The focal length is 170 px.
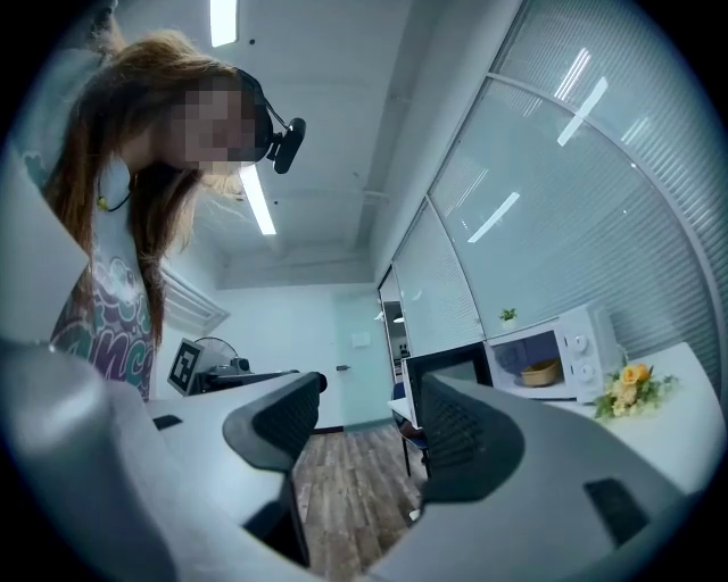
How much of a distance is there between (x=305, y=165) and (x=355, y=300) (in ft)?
7.216

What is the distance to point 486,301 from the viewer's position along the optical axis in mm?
903

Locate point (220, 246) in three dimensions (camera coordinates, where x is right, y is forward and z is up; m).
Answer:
(-2.821, 2.640, 0.856)

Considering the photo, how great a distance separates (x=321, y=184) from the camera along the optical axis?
7.049 feet

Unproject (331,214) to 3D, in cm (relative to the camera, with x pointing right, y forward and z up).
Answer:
(-60.3, 269.8, 127.9)

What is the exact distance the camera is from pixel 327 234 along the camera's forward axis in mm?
3121

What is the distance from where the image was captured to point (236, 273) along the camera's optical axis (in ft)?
9.341

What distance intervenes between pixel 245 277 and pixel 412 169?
3238 mm

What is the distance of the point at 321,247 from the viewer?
11.034ft

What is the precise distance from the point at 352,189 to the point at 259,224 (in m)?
1.304

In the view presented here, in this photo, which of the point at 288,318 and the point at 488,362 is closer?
the point at 488,362

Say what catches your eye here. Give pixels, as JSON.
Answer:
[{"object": "container", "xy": [538, 372]}]

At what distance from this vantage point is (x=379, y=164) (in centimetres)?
206.7

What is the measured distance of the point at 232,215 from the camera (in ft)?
7.172

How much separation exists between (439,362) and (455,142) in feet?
4.756

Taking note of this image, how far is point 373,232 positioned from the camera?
3050 mm

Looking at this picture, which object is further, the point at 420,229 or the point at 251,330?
the point at 251,330

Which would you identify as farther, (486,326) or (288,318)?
(288,318)
